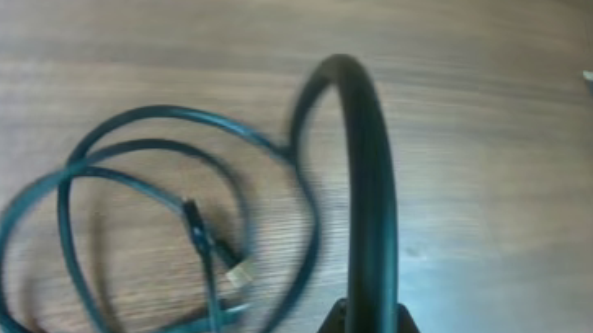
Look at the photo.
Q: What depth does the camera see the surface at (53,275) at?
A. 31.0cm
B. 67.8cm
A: A. 31.0cm
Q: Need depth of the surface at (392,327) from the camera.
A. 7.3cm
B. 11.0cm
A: A. 7.3cm
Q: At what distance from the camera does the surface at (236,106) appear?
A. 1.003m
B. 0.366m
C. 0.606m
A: B. 0.366m
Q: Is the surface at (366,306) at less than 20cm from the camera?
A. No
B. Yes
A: B. Yes
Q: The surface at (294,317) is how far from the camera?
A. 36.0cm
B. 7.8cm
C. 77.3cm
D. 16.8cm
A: A. 36.0cm
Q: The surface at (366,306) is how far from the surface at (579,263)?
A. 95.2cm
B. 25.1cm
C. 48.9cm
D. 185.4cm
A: C. 48.9cm
